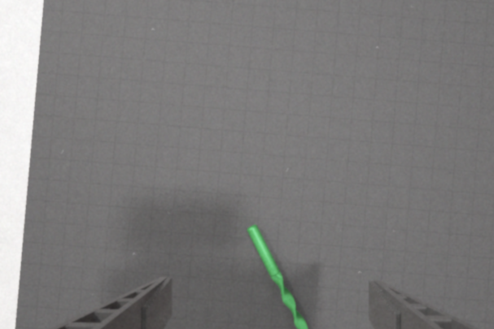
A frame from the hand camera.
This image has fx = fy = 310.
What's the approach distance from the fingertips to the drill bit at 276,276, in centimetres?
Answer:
Approximately 6.7 centimetres.
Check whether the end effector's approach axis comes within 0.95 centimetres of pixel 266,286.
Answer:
nope
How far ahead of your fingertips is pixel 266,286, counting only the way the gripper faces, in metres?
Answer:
Pixel 266,286: 0.072 metres.
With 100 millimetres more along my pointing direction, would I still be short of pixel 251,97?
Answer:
nope
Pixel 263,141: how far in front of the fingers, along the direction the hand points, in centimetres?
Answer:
Close to 7.2 centimetres.
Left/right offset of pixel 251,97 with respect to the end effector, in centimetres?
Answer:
My estimate is 1.3 centimetres to the left.
